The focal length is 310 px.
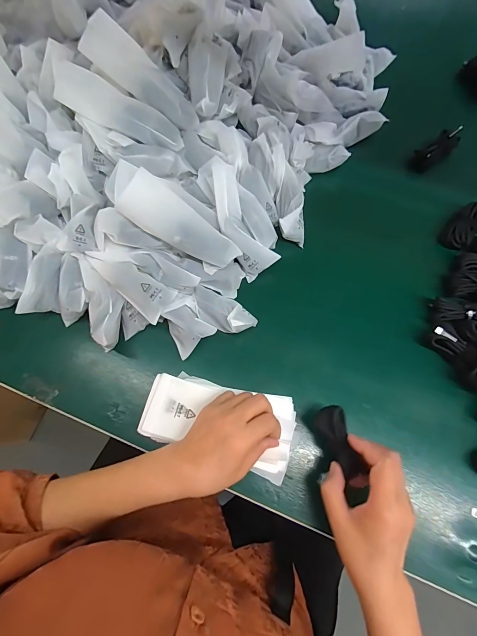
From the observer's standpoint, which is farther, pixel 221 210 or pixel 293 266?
pixel 293 266

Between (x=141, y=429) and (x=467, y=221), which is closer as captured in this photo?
(x=141, y=429)

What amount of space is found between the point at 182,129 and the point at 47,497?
1.497ft

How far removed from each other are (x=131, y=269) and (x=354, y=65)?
0.492m

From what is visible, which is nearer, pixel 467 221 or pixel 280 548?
pixel 280 548

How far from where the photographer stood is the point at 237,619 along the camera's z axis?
23.0cm

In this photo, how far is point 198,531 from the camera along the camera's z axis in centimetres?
36.4

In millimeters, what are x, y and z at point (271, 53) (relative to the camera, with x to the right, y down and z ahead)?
(47, -378, 450)

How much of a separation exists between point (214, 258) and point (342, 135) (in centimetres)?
28.7

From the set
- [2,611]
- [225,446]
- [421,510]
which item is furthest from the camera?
[421,510]

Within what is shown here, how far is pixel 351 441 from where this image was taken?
0.322 meters

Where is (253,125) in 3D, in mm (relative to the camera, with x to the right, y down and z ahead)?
(21, -279, 455)

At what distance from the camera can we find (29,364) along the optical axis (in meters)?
0.453

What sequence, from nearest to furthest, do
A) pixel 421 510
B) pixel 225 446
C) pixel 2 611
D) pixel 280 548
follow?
pixel 2 611
pixel 225 446
pixel 421 510
pixel 280 548

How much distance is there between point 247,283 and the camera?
0.452 m

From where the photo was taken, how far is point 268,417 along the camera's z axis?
33.8 centimetres

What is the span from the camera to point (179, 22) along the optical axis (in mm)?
398

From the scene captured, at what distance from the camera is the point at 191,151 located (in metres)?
0.416

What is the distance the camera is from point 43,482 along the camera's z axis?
326mm

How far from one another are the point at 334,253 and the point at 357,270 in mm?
41

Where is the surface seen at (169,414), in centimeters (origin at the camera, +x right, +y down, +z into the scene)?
(-8.3, 11.6, 37.9)

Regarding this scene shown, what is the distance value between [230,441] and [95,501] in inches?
5.76

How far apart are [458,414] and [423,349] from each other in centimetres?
8.7
